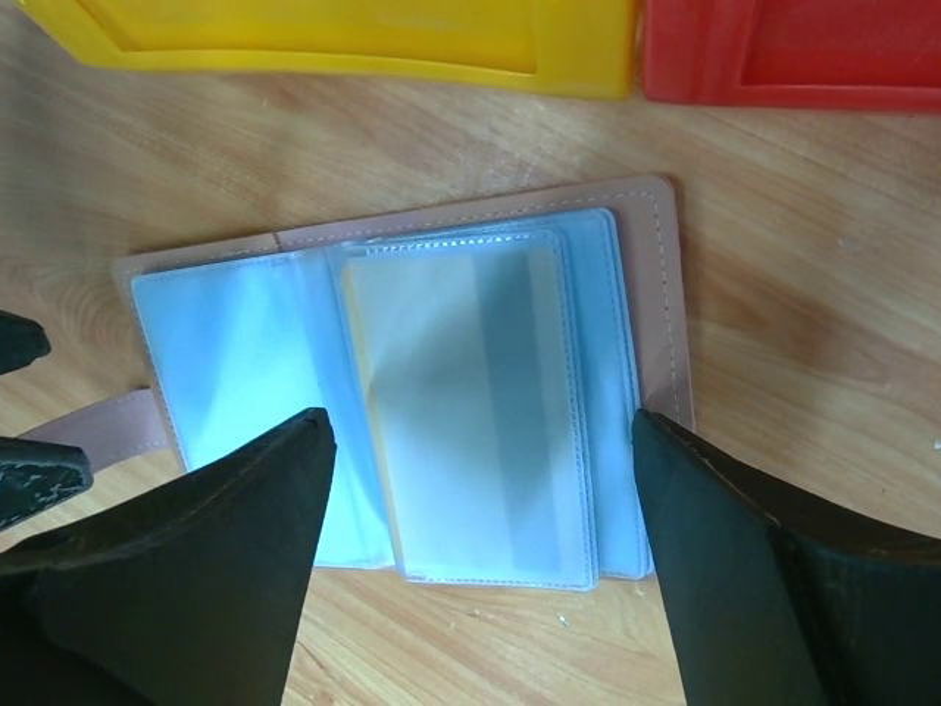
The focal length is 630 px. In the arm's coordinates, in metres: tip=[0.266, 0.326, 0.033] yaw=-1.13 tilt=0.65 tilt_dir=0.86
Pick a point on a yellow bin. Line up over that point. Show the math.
Yellow bin: at (527, 44)
Spot straight below the gripper: (474, 412)
Error right in the picture ≈ 0.020 m
Error up in the picture ≈ 0.078 m
Picture right, in the arm's axes = (cos(yaw), sin(yaw)) = (cos(-1.13), sin(-1.13)) = (0.427, -0.904)
Picture up, in the arm's axes = (-sin(yaw), cos(yaw)) = (0.904, 0.427)
Move = error right · picture right + error up · picture up = 0.020 · (0.427, -0.904) + 0.078 · (0.904, 0.427) = (0.079, 0.015) m
New position = tip + move = (0.266, 0.326) + (0.079, 0.015) = (0.345, 0.341) m
Length of the move = √(0.079² + 0.015²) = 0.080 m
Lined up before the move (within 0.02 m)? 0.080 ≥ 0.02, so no
